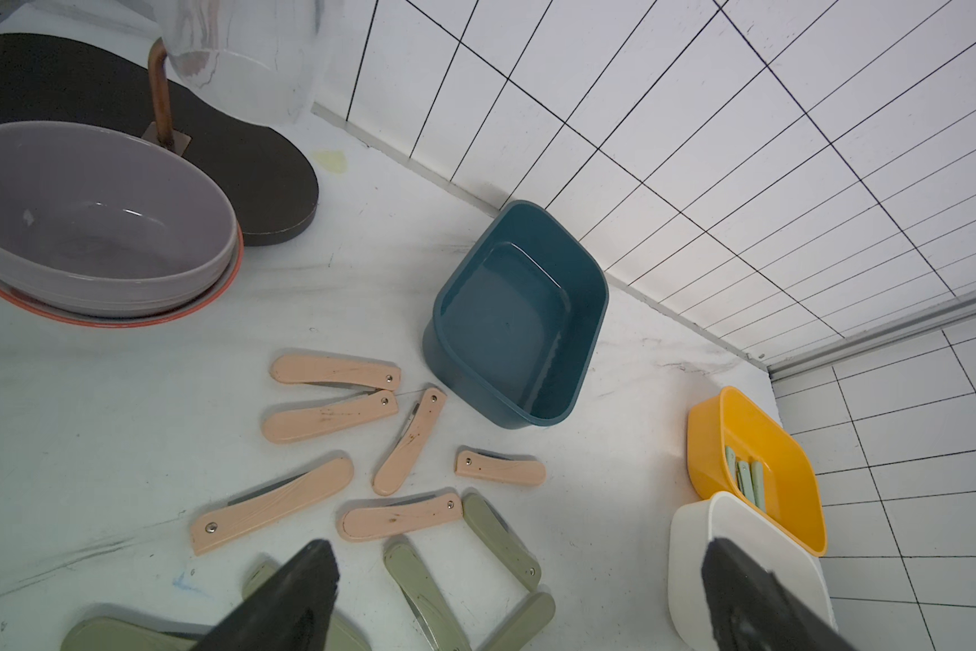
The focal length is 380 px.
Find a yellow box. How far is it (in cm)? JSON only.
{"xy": [794, 490], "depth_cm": 59.5}
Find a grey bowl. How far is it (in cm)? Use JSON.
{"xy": [83, 213], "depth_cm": 23.4}
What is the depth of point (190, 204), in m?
0.255
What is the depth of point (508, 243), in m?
0.480
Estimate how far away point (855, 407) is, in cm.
72.7
